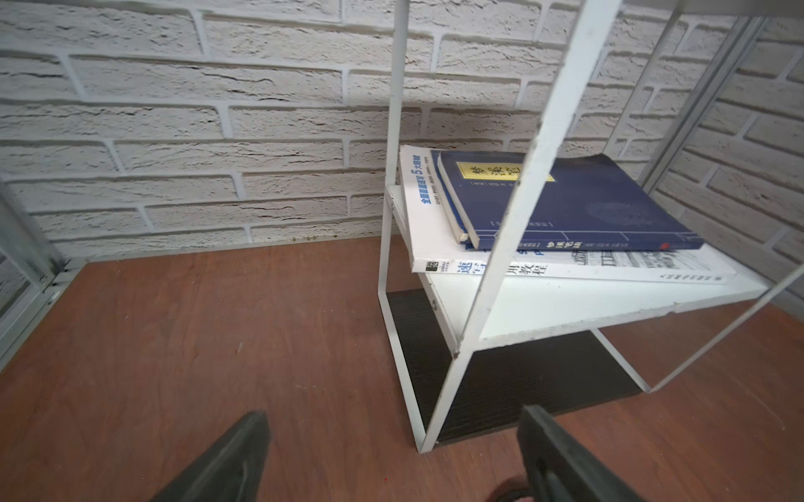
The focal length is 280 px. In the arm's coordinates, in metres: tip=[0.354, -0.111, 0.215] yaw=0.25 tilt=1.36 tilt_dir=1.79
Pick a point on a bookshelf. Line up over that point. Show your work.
Bookshelf: at (565, 300)
Where the gripper would land: below the image
Error right in the image ≈ 0.123 m
Error up in the image ≈ 0.093 m
Image right, in the arm's axes = (cos(yaw), sin(yaw)) = (cos(0.25), sin(0.25)) = (0.969, 0.247)
Image up, in the arm's axes = (-sin(yaw), cos(yaw)) = (-0.247, 0.969)
Move = error right * image right + error up * image up = 0.123 * (0.969, 0.247) + 0.093 * (-0.247, 0.969) = (0.096, 0.120) m
New position = tip + move = (0.354, -0.111) + (0.096, 0.120) = (0.450, 0.009) m
Distance to move = sqrt(0.096^2 + 0.120^2) = 0.154 m
Lined up to begin with (within 0.02 m)? 0.154 >= 0.02, so no
